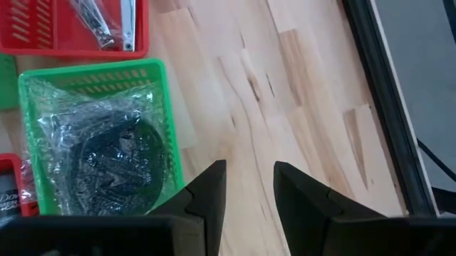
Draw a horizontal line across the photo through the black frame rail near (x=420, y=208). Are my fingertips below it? Nope
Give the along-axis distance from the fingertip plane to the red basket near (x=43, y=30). Approx. 14.3 centimetres
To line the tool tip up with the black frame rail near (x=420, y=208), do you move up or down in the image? Down
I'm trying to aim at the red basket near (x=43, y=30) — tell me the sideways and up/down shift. 18.8 centimetres to the left, 6.7 centimetres up
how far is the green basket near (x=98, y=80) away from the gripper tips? Approx. 16.5 centimetres
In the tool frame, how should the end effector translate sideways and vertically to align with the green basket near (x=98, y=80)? 12.4 centimetres to the left, 2.5 centimetres up
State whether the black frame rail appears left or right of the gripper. Right
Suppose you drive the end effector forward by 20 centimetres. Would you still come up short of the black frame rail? Nope
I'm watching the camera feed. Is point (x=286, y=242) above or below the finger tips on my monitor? Below
